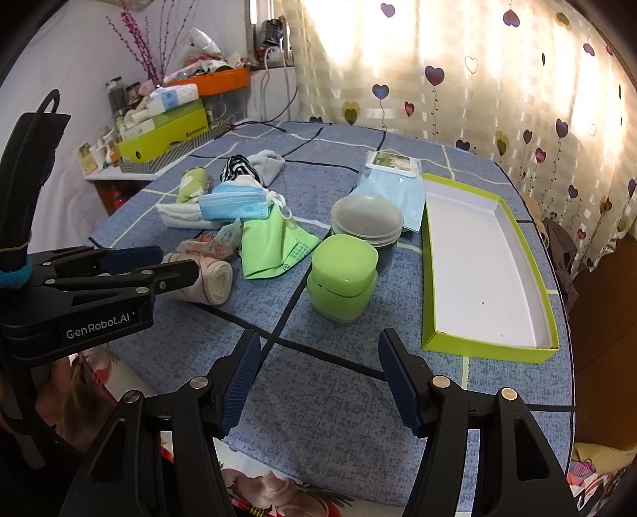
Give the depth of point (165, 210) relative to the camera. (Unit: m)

0.283

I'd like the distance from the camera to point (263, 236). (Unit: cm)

24.2

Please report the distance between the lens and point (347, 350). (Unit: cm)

19.5

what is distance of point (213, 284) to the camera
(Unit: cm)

20.7

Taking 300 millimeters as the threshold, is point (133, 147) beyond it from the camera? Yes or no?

yes

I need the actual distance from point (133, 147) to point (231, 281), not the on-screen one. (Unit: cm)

59.4

